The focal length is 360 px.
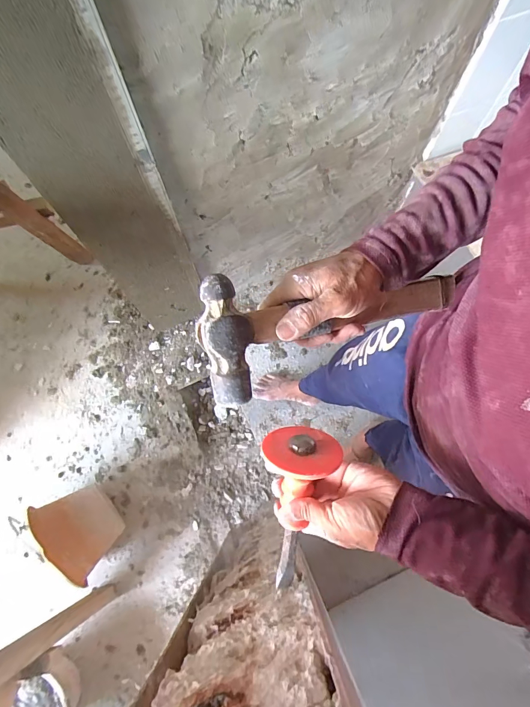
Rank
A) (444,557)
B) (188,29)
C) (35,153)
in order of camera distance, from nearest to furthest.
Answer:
(444,557) < (188,29) < (35,153)

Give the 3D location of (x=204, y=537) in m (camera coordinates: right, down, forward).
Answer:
(-0.184, 0.559, 1.103)

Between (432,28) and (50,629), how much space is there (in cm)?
144.6

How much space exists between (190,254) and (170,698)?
34.36 inches

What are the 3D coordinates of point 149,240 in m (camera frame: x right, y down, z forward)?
(-0.265, -0.261, 0.835)

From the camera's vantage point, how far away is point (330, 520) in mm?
328

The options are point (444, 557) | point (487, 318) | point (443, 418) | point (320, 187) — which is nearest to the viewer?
point (487, 318)

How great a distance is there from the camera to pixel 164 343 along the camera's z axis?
4.100 ft

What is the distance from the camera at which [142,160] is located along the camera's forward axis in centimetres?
63.3

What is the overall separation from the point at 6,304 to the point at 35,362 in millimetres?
232

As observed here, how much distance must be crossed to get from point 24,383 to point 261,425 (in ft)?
2.638

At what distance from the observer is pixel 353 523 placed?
315 mm

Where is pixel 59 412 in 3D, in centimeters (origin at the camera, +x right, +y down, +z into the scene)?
(-67.4, 19.2, 118.9)

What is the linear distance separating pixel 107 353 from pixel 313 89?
3.226ft

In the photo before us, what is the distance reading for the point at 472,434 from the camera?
28.2cm

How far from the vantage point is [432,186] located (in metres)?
0.327

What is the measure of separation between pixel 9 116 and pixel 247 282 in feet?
2.751

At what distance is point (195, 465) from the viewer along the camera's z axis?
3.740 ft

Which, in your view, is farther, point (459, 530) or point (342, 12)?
point (342, 12)

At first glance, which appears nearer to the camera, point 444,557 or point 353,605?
point 444,557

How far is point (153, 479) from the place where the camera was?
1.143 meters

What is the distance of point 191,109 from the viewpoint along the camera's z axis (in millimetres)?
615

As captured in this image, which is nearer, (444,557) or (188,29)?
(444,557)
